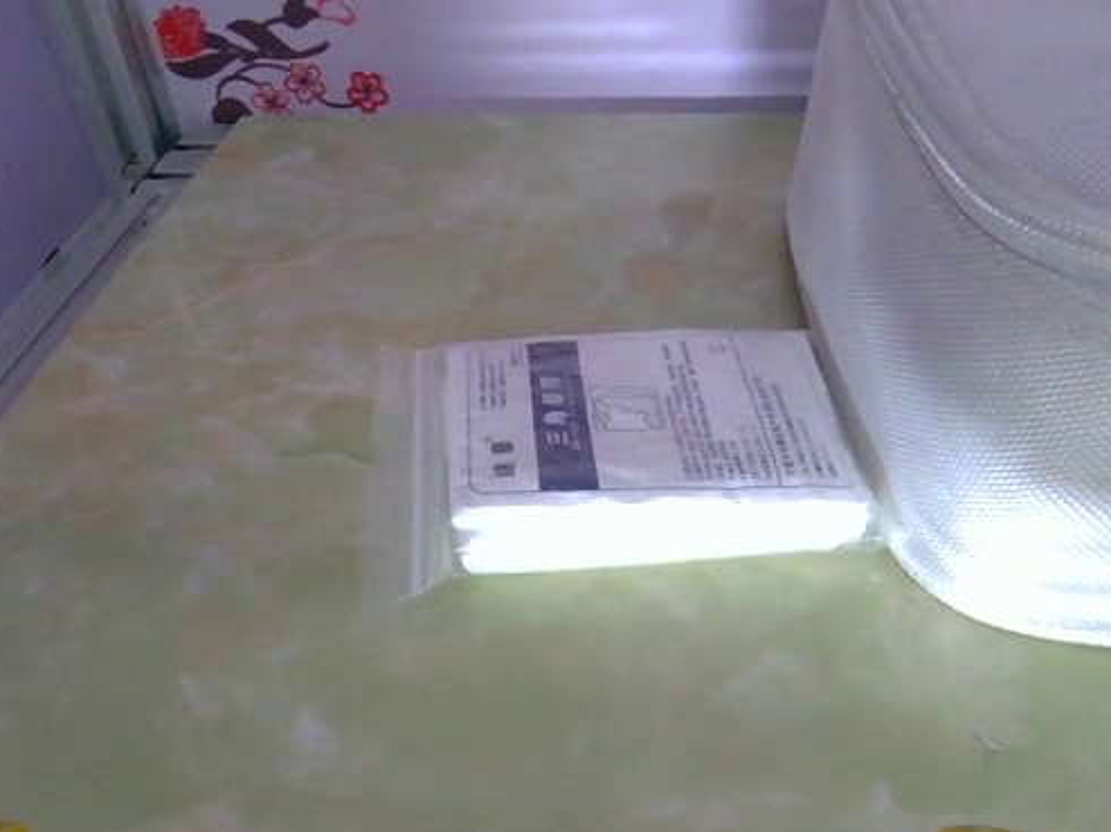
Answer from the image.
the flat white labelled packet/the big white case farther from lens	flat white labelled packet
est. length of the flat white labelled packet (centimeters)	9
